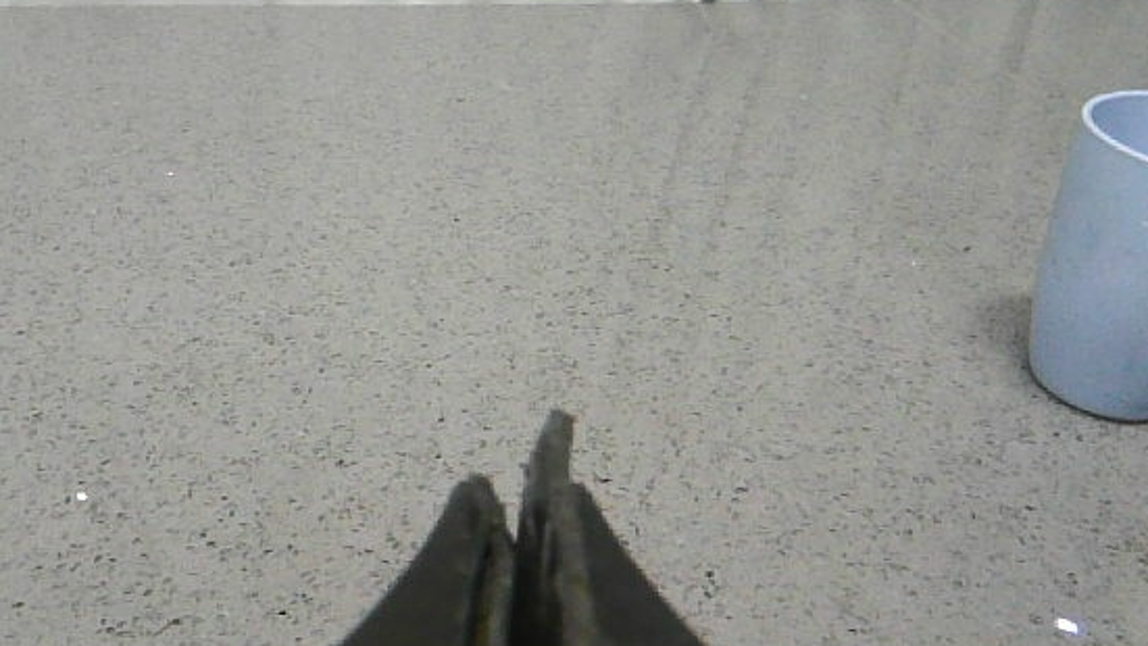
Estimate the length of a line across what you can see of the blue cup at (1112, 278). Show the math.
True size: about 11.9 cm
Endpoints: (1112, 92), (1112, 417)
Apparent size = 417 - 92 = 325 px
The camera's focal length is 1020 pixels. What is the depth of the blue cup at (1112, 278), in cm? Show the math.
Depth = focal length * true size / apparent size = 1020 * 11.9 / 325 = 37.3 cm
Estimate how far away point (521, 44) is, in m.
0.715
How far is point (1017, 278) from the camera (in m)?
0.474
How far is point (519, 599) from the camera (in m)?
0.107
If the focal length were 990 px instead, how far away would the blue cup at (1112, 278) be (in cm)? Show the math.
Depth = focal length * true size / apparent size = 990 * 11.9 / 325 = 36.2 cm
